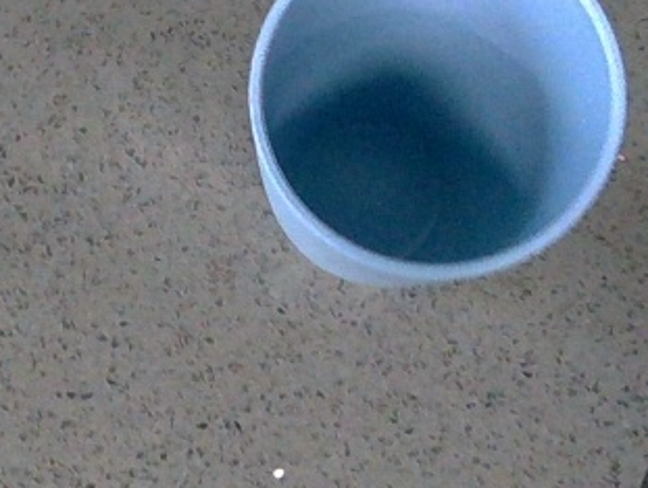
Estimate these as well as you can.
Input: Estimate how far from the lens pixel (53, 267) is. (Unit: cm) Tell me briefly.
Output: Pixel (53, 267) is at a depth of 26.6cm.
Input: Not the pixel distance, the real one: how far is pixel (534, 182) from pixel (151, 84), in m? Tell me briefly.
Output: In the real scene, pixel (534, 182) and pixel (151, 84) are separated by 0.134m, point to point.
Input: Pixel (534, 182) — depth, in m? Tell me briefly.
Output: The estimated depth of pixel (534, 182) from the camera is 0.222m.
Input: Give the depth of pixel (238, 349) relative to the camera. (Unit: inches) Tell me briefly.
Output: Along the camera's viewing axis, pixel (238, 349) is 10.5in out.
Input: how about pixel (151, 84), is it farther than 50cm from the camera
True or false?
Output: false
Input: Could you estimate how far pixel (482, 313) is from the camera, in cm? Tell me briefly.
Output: Pixel (482, 313) has a depth from the camera of 27.8cm.
